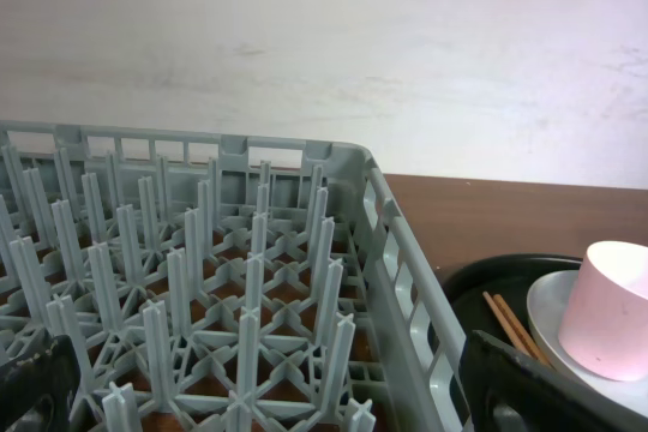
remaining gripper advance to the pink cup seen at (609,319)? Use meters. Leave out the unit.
0.148
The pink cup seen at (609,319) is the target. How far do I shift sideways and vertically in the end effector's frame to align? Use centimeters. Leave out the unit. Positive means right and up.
24.4, -11.8
